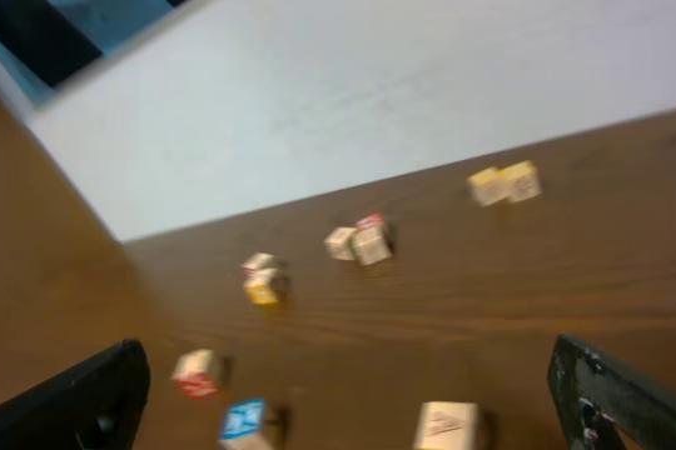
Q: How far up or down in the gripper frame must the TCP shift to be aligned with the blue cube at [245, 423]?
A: Approximately 7.4 inches down.
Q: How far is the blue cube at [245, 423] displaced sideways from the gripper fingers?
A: 2.8 inches left or so.
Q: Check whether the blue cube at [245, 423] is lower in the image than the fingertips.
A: Yes.
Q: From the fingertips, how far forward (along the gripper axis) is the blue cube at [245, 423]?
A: 5.5 inches from the fingertips.
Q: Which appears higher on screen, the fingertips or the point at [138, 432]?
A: In the frame, the fingertips appear higher than the point at [138, 432].
